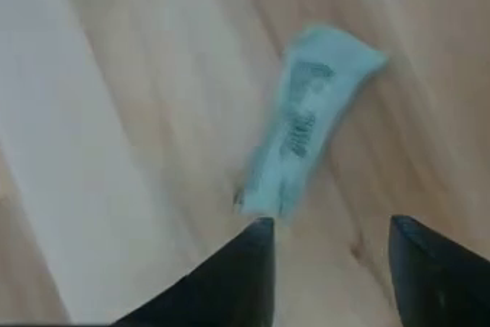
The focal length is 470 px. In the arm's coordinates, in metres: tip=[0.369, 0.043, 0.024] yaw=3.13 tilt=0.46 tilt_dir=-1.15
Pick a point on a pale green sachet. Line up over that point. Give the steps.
Pale green sachet: at (330, 62)
Going straight down, the gripper lands at: (348, 228)
Gap right in the image ~ -0.005 m
Gap up in the image ~ 0.047 m
Image right, in the arm's axes = (cos(yaw), sin(yaw)) = (cos(3.13), sin(3.13)) = (-1.000, 0.012)
Image up, in the arm's axes = (-sin(yaw), cos(yaw)) = (-0.012, -1.000)
Move = gap right * image right + gap up * image up = -0.005 * (-1.000, 0.012) + 0.047 * (-0.012, -1.000) = (0.004, -0.047) m
New position = tip + move = (0.369, 0.043) + (0.004, -0.047) = (0.373, -0.004) m
Length of the move = sqrt(0.004**2 + (-0.047)**2) = 0.047 m
Already lined up (within 0.02 m)? 0.047 >= 0.02, so no
